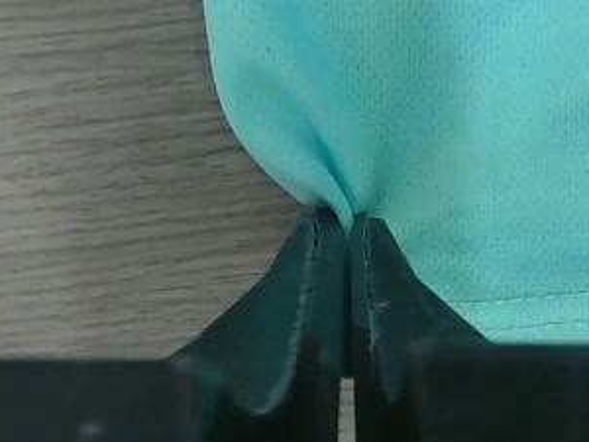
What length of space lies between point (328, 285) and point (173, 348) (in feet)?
0.20

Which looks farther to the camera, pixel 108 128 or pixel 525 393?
pixel 108 128

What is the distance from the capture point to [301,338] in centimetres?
8.8

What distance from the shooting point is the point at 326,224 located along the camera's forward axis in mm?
138

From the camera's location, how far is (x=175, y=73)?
14.6 cm

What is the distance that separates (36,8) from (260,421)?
0.12 m

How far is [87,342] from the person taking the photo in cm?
15.8

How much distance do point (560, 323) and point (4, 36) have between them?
0.12m

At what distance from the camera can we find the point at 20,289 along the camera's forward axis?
0.16 metres

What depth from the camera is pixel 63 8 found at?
0.14 meters

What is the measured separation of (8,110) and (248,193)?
0.155 ft

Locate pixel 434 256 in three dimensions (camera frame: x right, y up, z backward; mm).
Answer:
(28, -7, -151)

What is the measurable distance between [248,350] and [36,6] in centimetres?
9.0

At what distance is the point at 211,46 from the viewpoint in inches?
5.50

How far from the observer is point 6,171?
0.493ft

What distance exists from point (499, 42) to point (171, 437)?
0.12 m

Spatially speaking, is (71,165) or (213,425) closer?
(213,425)

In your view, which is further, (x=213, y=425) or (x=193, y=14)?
(x=193, y=14)

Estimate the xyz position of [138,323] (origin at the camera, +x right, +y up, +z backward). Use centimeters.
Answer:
(-3.0, -2.0, -15.7)

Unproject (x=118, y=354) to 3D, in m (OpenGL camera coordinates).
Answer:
(-0.035, -0.026, -0.161)

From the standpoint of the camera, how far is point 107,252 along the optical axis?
15.4 cm
